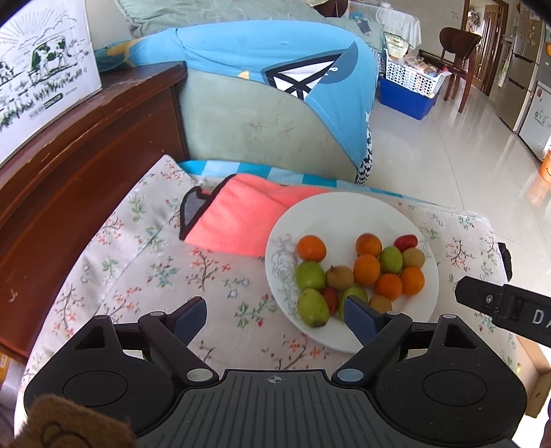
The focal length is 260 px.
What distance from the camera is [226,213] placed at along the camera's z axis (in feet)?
0.997

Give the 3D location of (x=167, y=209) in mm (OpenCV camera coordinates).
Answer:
(-158, -42, 351)

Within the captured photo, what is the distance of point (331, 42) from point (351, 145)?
0.520 ft

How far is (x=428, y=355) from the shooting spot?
62 millimetres

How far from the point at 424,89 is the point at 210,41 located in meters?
1.512

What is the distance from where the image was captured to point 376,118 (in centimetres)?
133.7

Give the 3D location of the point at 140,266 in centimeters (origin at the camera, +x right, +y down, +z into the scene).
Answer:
(-16.8, 3.6, 28.7)

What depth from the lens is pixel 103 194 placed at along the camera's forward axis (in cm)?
28.1

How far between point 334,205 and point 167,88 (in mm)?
318

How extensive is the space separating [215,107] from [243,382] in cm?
41.9

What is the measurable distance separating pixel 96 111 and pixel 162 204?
170 millimetres

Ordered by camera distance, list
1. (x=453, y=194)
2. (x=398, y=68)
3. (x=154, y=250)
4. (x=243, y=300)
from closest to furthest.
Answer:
(x=243, y=300)
(x=154, y=250)
(x=453, y=194)
(x=398, y=68)

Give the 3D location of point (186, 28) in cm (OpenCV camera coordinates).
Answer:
(-14.6, -34.3, 29.8)

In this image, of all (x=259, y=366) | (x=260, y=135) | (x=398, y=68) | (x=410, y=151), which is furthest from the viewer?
(x=398, y=68)

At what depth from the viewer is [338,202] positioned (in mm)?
325

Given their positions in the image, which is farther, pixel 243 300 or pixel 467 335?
pixel 243 300

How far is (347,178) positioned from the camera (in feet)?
1.350

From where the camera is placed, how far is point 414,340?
81 mm

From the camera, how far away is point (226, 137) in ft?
1.372

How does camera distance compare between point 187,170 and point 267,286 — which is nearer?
point 267,286

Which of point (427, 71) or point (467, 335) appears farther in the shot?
point (427, 71)

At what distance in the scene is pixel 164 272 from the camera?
282 millimetres

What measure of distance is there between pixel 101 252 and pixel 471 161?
1661 mm
